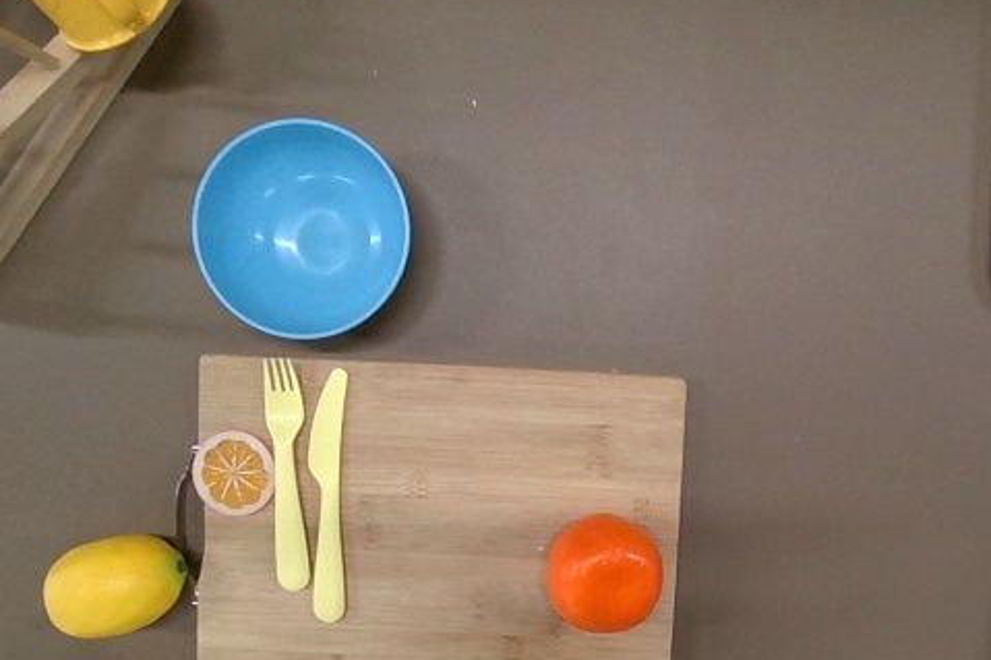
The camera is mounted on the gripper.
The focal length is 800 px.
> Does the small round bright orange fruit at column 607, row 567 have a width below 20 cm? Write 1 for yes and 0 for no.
1
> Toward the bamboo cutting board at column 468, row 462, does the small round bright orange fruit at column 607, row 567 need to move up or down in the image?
Up
